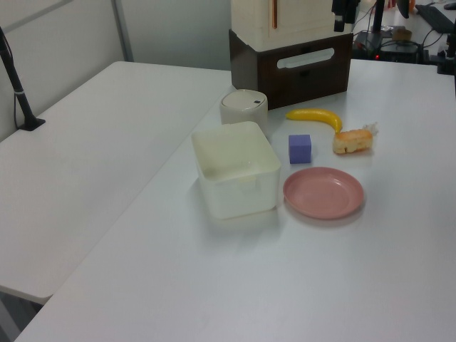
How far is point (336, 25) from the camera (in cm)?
97.4
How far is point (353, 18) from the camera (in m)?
1.046
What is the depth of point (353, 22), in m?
1.050
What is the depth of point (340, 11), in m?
0.940
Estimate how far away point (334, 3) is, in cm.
93.9
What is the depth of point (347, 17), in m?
1.051
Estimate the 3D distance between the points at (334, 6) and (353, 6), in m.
0.118
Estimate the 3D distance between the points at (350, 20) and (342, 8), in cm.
12.7
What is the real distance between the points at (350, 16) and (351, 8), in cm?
1.6
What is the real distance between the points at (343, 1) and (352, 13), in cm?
12.4
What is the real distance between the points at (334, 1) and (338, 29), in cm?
6.5
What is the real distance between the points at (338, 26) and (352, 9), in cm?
10.0
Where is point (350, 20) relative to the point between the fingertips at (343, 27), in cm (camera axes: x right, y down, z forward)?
2.3, -2.6, 2.8
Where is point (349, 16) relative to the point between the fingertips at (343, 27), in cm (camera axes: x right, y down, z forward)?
2.0, -3.4, 2.5
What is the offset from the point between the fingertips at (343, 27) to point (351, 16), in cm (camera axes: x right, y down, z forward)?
2.5, -3.3, 2.2
